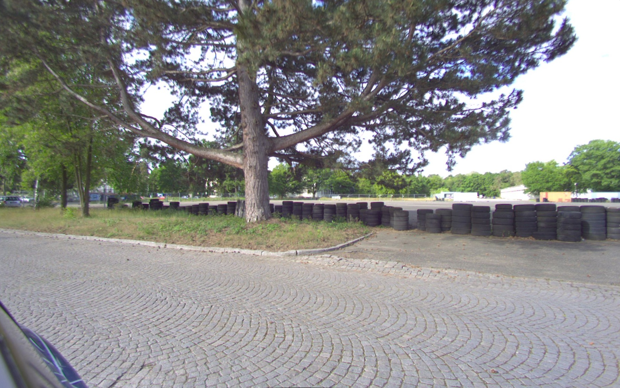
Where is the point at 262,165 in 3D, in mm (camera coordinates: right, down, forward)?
(-1573, -991, 11835)

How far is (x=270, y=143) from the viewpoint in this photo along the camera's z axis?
1209cm

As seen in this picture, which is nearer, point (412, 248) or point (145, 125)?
point (412, 248)

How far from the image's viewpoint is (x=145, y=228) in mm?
12295

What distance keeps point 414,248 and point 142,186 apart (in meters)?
19.9

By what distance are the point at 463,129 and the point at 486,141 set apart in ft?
2.10

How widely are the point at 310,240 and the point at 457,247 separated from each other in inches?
159

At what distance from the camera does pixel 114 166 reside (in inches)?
760

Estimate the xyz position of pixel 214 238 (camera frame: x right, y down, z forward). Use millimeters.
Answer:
(-2780, 1350, 9848)

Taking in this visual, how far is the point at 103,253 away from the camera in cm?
837

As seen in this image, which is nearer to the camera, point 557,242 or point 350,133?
point 557,242

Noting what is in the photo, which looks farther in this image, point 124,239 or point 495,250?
point 124,239

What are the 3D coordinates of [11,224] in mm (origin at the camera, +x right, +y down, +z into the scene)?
(-14209, 1494, 15569)

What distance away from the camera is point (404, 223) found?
13.5 meters

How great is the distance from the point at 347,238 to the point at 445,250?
290cm

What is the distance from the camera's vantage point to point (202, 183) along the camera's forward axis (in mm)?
18435

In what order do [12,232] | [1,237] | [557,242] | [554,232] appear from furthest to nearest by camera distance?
1. [12,232]
2. [1,237]
3. [554,232]
4. [557,242]

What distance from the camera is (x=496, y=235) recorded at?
1158 centimetres

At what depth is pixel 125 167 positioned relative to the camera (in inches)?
855

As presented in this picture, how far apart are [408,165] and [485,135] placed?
286 inches

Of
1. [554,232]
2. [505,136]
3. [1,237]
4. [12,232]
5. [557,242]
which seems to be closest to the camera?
[505,136]

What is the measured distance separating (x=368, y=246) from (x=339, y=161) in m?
3.95

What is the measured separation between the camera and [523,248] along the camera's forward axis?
863cm
